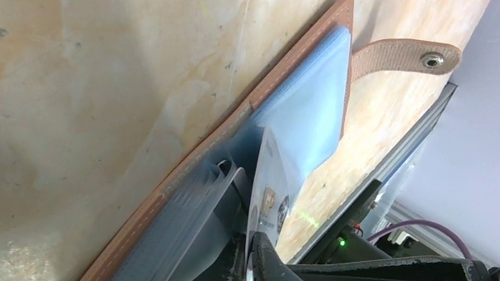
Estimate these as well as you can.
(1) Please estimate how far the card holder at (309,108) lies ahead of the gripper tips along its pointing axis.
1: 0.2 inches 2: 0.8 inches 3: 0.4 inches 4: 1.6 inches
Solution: 4
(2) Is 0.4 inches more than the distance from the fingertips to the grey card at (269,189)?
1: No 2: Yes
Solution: 1
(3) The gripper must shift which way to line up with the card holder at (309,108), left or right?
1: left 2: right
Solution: 2
